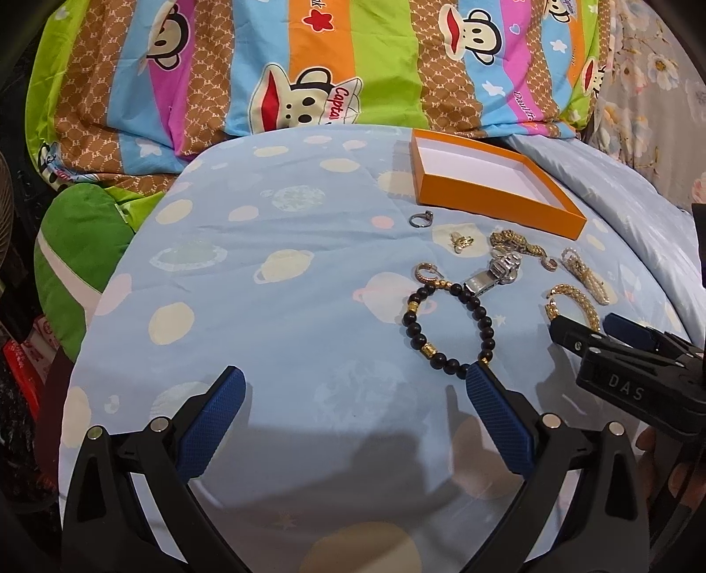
How far is pixel (497, 164) from where the picture was taken? Reply in plain English. That's 37.0 centimeters.
How far is pixel (268, 131) from where the picture was taken? Reply in plain English. That's 42.4 centimeters.
How far is pixel (526, 273) from where the picture was taken? Reply in plain English. That's 19.2 centimeters.
How far is pixel (531, 426) from where the picture was taken? Reply in plain English. That's 6.1 centimeters.
How far is pixel (419, 134) from where the picture was taken? Reply in plain English. That's 36.8 centimeters.
How far is pixel (208, 351) from where the picture was taken? Reply in plain English. That's 13.5 centimeters.
How much is the distance from pixel (268, 131) to pixel (497, 164)? Reply in plain English. approx 40.6 centimeters
